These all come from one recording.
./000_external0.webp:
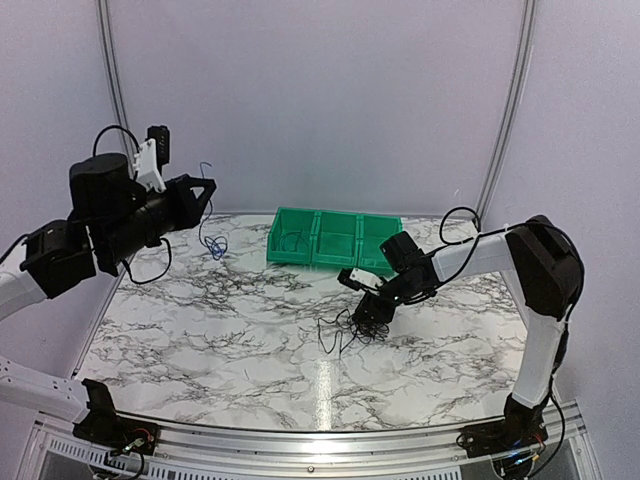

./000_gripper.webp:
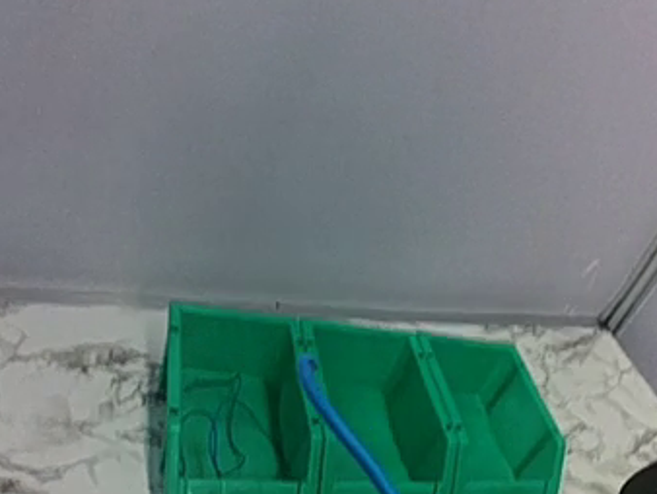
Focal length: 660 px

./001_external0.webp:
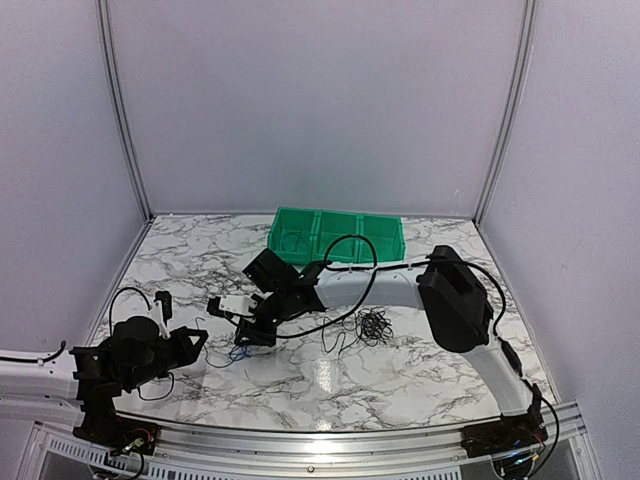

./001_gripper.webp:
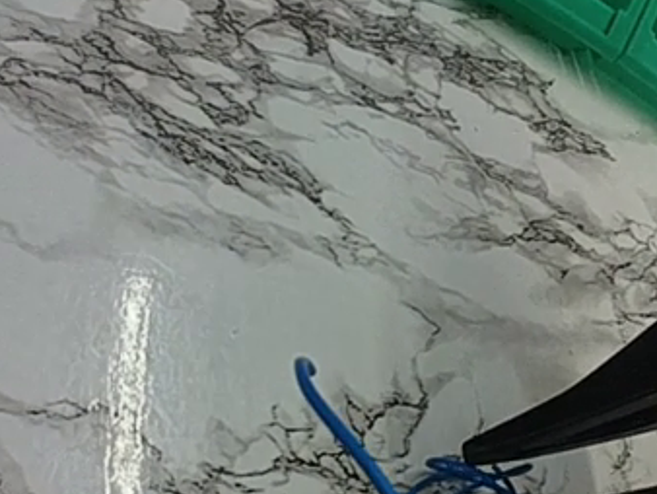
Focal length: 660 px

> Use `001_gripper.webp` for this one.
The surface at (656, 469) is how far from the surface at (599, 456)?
38 millimetres.
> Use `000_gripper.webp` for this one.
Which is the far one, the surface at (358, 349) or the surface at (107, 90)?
The surface at (358, 349).
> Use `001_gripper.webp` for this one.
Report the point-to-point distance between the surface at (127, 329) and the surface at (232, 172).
66 millimetres.
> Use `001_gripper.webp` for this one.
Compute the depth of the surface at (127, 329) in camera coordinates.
172 millimetres.
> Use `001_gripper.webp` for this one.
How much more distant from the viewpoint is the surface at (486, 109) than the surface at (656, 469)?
60 millimetres.
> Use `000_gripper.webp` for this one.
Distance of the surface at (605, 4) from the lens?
617 millimetres.
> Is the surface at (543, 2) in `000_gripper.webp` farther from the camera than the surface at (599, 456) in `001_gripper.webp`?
Yes.
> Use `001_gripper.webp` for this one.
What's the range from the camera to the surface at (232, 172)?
214 millimetres.
